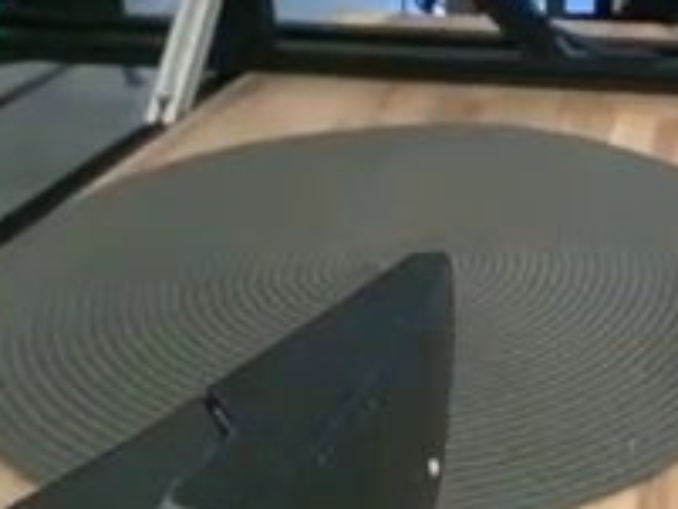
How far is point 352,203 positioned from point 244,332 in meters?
0.131

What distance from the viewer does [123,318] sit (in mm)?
493

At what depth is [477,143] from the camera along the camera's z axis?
64.5 centimetres

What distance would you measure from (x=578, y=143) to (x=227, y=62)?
0.925ft

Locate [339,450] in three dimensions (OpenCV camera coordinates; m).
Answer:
(0.000, 0.012, 0.072)

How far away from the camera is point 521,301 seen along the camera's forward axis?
0.478 meters

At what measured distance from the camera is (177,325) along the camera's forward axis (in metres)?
0.483

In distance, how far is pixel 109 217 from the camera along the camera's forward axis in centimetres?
58.8

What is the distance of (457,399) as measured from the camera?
417mm

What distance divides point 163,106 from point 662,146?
1.034 feet

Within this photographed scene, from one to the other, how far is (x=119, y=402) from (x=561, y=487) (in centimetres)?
16.6

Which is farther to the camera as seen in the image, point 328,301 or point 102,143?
point 102,143

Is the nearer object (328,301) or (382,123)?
(328,301)

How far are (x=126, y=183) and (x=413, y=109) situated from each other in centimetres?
18.8

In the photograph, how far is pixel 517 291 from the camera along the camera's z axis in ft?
1.590

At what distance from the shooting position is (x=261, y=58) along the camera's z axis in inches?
31.63

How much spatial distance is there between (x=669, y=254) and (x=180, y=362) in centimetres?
22.1

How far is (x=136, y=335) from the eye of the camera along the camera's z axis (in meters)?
0.481

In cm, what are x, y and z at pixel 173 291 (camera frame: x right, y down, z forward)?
(-6.8, 1.4, 51.1)

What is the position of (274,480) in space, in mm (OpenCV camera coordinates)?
(-3, 13, 66)
